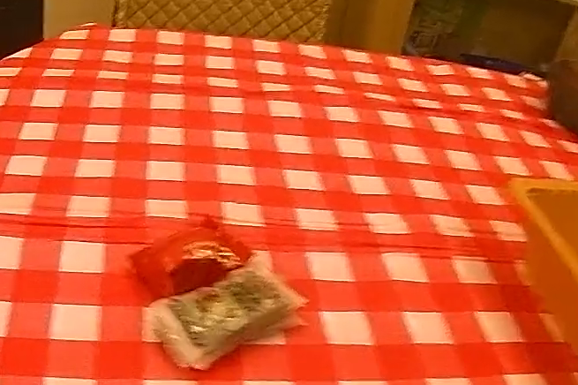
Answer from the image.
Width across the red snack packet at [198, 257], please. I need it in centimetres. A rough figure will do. 4 centimetres
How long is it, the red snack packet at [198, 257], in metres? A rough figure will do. 0.06 metres
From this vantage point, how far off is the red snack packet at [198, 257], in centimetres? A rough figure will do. 39 centimetres
